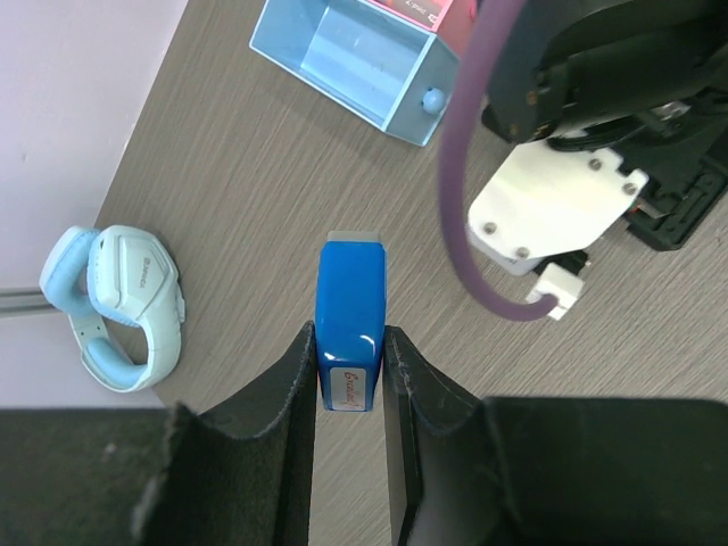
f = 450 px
[request] Would the blue block at (353, 266) make it through a 3 cm-wide passage?
[reply] yes
[request] Need the blue block at (353, 266)'s length. Report lengths in cm. Use a full sentence.
[reply] Taking its longest dimension, the blue block at (353, 266) measures about 5.9 cm.
[request] The blue bin at (380, 65) or the blue block at (353, 266): which one is farther away from the camera? Use a full sentence.
[reply] Comparing how far the blue bin at (380, 65) and the blue block at (353, 266) are from the camera, the farther is the blue bin.
